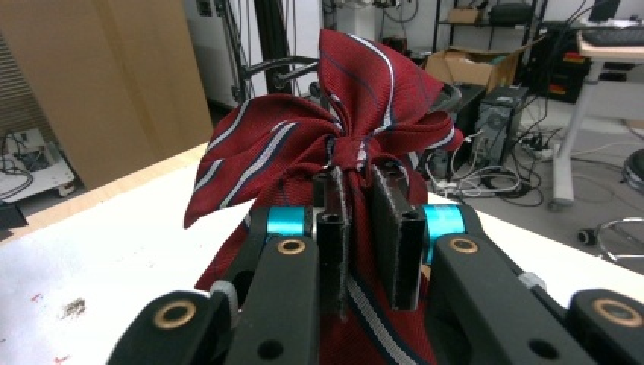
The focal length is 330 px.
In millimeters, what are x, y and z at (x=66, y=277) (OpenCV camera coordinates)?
(-277, 104, 355)

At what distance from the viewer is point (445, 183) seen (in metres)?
1.555

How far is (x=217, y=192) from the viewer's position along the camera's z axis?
0.166 meters

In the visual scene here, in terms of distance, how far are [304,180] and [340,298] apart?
0.147 ft

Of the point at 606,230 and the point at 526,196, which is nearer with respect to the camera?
the point at 606,230

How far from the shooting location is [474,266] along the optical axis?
0.203ft

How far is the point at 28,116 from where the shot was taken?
1907 millimetres

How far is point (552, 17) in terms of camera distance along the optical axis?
2420 millimetres

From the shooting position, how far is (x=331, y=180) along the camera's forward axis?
0.316 feet

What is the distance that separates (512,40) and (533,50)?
1.315 ft

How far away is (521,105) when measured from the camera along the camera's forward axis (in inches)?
61.23

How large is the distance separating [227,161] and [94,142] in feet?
6.146

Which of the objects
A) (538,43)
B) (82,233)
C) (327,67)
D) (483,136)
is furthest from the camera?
(538,43)

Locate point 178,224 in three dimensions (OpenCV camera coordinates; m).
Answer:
(-0.183, 0.054, 0.420)

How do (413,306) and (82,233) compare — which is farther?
(82,233)

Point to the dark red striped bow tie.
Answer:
(334, 140)

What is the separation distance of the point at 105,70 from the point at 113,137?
1.100 feet

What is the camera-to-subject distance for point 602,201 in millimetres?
1396
